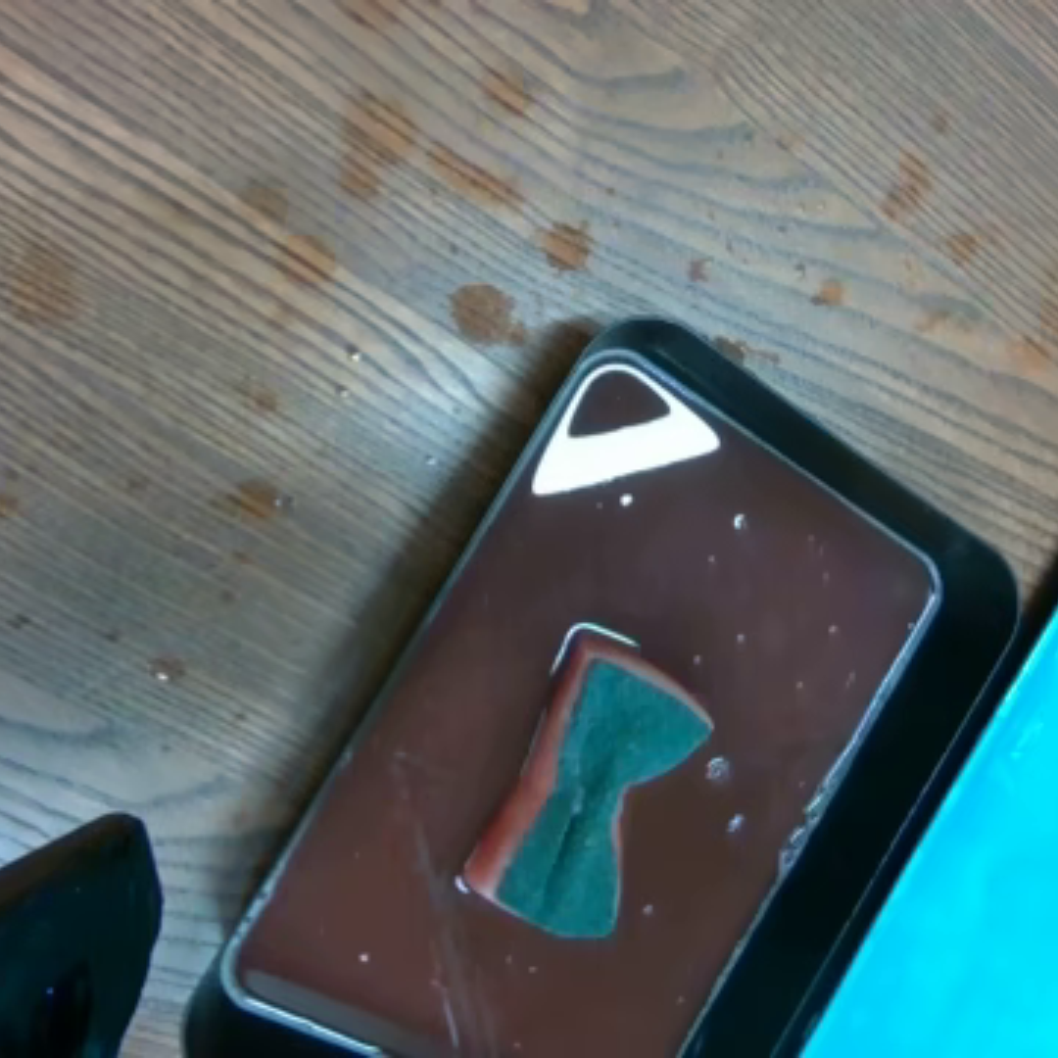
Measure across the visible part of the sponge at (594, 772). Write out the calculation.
Real span ~ 9.8 cm
Edge pixels: (523, 918), (649, 663)
Span in the image = sqrt((649 - 523)**2 + (918 - 663)**2) = 284 px
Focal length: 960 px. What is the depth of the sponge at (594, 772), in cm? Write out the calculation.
Depth = focal length * real span / span in the image = 960 * 9.8 / 284 = 33.1 cm
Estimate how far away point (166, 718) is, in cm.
30.2
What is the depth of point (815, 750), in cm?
36.6
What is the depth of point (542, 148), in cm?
31.7
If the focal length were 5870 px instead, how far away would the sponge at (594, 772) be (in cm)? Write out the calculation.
Depth = focal length * real span / span in the image = 5870 * 9.8 / 284 = 202.6 cm
